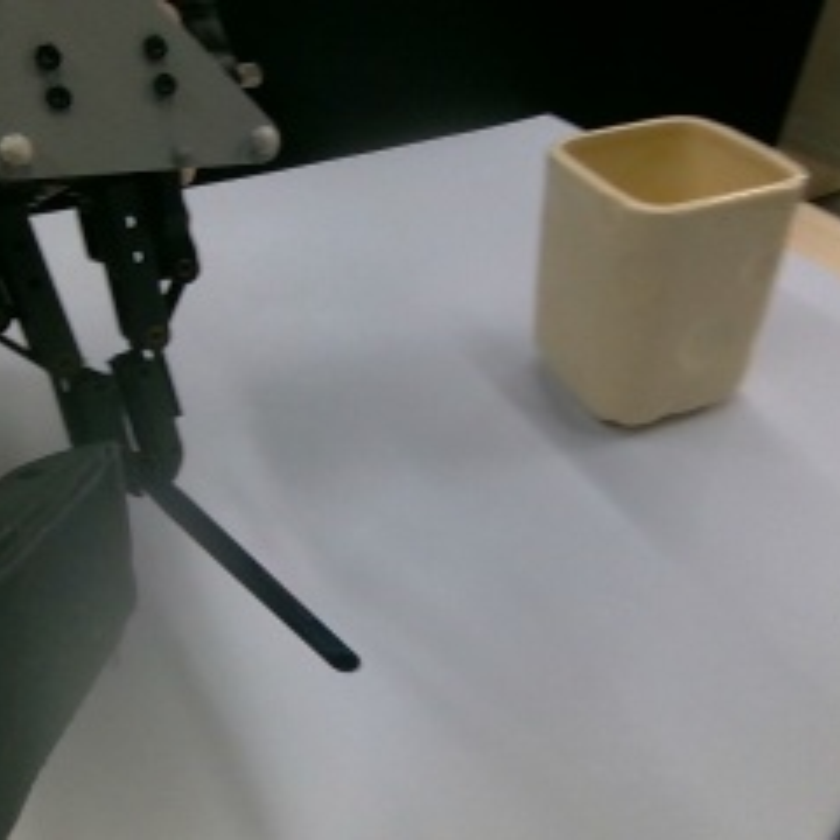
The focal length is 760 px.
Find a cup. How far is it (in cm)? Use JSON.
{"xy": [649, 313], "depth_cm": 30.0}
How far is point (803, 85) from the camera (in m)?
1.50
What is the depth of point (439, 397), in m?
0.37
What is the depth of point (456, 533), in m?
0.30
